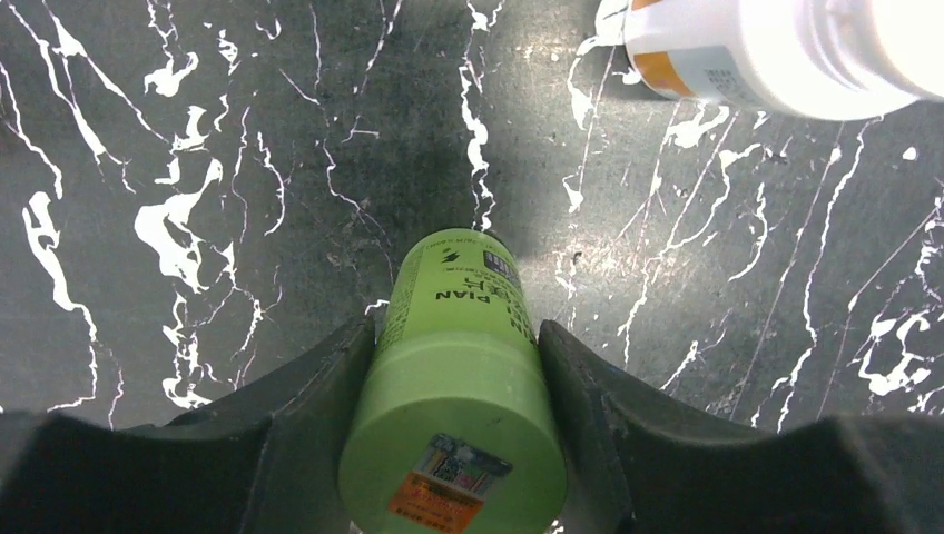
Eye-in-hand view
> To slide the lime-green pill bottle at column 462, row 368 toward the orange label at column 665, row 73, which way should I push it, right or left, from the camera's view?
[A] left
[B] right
B
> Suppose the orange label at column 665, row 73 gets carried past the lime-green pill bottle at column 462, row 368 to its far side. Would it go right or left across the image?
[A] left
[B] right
A
